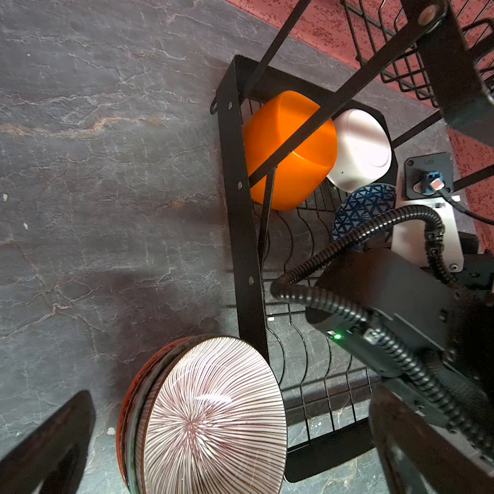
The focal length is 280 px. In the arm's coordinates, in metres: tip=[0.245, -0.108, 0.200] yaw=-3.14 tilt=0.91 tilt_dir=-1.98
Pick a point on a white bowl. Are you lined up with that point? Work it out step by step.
White bowl: pixel (362, 163)
Spot straight below the gripper: (163, 379)
Gap right in the image ≈ 0.251 m
Gap up in the image ≈ 0.238 m
Image right, in the arm's axes = (cos(yaw), sin(yaw)) = (cos(-3.14), sin(-3.14)) = (-1.000, -0.002)
Image up, in the arm's axes = (-sin(yaw), cos(yaw)) = (0.002, -1.000)
Move = gap right · image right + gap up · image up = 0.251 · (-1.000, -0.002) + 0.238 · (0.002, -1.000) = (-0.251, -0.239) m
New position = tip + move = (0.245, -0.108) + (-0.251, -0.239) = (-0.006, -0.347) m
Length of the move = √((-0.251)² + (-0.239)²) = 0.347 m
Lined up (within 0.02 m)? 0.347 ≥ 0.02, so no
